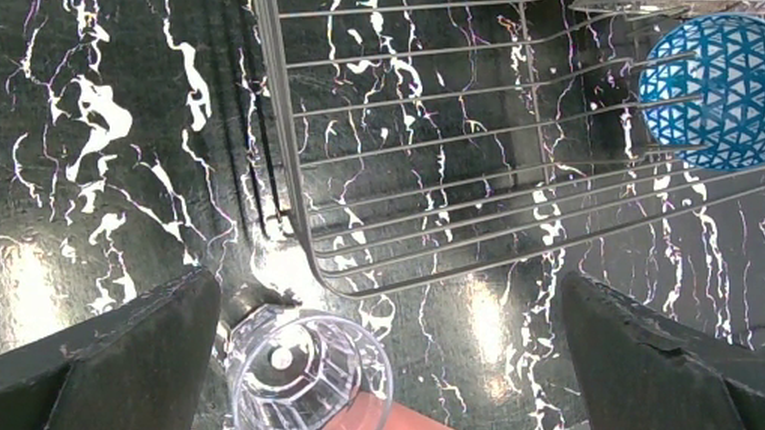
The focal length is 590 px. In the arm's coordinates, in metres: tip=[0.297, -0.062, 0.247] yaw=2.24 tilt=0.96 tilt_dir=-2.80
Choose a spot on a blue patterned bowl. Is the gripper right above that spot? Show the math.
Blue patterned bowl: pixel (750, 71)
Going straight down, the gripper lands at: (238, 239)
Offset right in the image ≈ 0.365 m
Offset up in the image ≈ 0.128 m
Image right, in the arm's axes = (cos(yaw), sin(yaw)) = (cos(2.24), sin(2.24)) = (-0.620, 0.784)
Image up, in the arm's axes = (-sin(yaw), cos(yaw)) = (-0.784, -0.620)
Move = offset right * image right + offset up * image up = 0.365 * (-0.620, 0.784) + 0.128 * (-0.784, -0.620) = (-0.327, 0.207) m
New position = tip + move = (0.297, -0.062) + (-0.327, 0.207) = (-0.030, 0.145) m
Length of the move = sqrt((-0.327)^2 + 0.207^2) = 0.387 m
Lined up (within 0.02 m)? 0.387 >= 0.02, so no
